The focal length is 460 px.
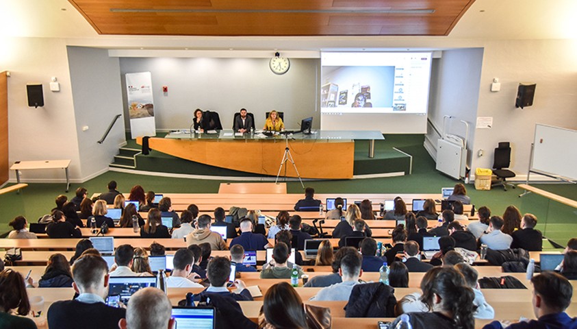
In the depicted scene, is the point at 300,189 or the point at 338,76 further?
the point at 338,76

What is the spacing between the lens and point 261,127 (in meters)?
15.4

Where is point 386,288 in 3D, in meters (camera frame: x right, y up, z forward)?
(0.66, -0.84, 3.13)

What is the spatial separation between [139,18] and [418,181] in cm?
738

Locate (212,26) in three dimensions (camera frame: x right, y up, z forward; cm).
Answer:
(-162, 294, 985)

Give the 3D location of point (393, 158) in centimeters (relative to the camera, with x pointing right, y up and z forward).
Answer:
(270, 15, 1184)

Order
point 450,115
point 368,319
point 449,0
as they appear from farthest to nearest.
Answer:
point 450,115
point 449,0
point 368,319

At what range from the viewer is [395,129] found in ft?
44.2

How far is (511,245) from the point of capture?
5.92 m

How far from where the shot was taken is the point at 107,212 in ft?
24.3

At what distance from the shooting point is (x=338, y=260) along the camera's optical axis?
3.97 m

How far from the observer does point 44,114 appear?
10.9 metres

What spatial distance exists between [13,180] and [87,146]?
6.23ft

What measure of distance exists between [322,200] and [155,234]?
3.45 metres

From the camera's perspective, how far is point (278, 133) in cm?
1133

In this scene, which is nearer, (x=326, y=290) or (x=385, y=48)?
(x=326, y=290)

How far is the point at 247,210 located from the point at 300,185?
11.6ft

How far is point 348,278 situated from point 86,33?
30.0 feet

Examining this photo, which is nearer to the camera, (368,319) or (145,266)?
(368,319)

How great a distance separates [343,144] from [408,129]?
10.0ft

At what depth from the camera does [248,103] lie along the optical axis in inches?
601

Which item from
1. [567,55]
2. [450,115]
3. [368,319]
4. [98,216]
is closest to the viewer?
[368,319]

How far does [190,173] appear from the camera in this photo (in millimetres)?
11953
